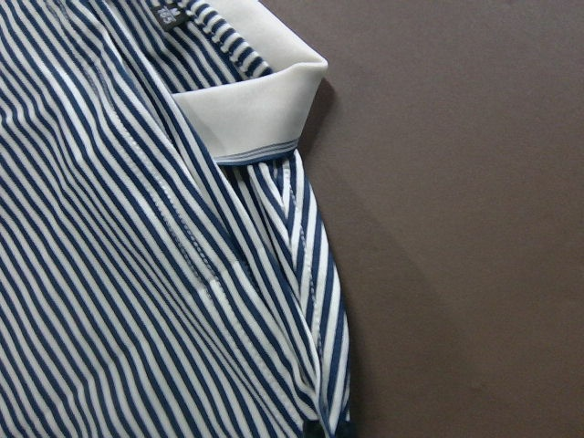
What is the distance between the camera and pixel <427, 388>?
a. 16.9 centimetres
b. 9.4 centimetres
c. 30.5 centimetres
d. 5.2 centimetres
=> a. 16.9 centimetres
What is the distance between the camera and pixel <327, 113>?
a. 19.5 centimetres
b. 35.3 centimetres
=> a. 19.5 centimetres
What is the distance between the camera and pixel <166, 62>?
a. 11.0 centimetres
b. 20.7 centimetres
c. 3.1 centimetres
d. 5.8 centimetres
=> b. 20.7 centimetres
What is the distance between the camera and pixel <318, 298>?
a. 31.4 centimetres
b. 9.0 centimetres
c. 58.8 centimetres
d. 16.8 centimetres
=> d. 16.8 centimetres
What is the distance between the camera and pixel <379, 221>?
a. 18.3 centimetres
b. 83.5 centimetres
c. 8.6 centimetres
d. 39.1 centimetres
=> a. 18.3 centimetres
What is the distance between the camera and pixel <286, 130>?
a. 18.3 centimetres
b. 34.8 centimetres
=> a. 18.3 centimetres
